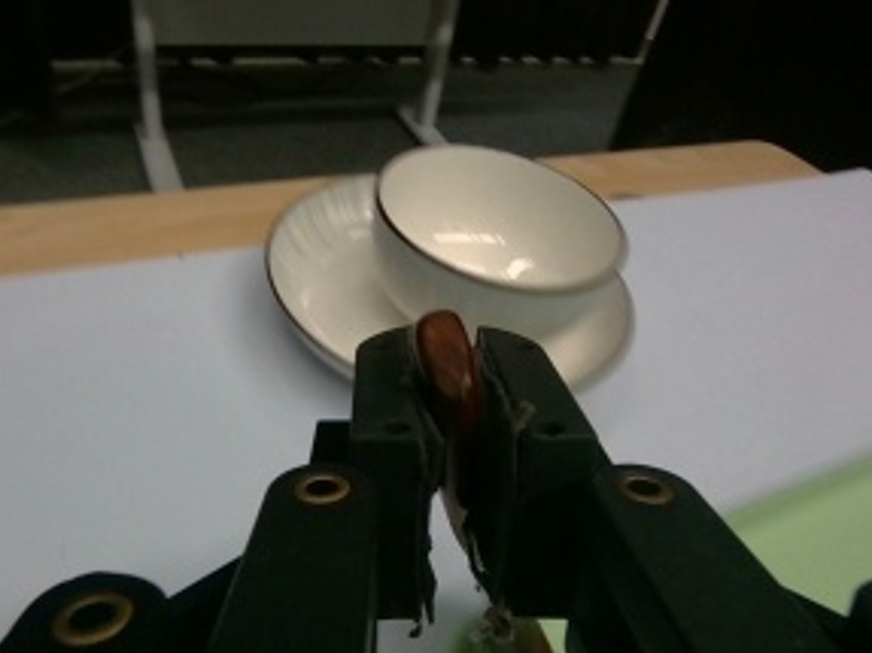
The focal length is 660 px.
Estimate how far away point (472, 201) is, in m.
0.333
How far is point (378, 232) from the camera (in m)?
0.282
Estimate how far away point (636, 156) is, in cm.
57.6
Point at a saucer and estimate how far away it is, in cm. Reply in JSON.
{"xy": [332, 296], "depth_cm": 33.3}
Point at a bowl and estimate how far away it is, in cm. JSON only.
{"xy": [496, 235], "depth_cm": 33.5}
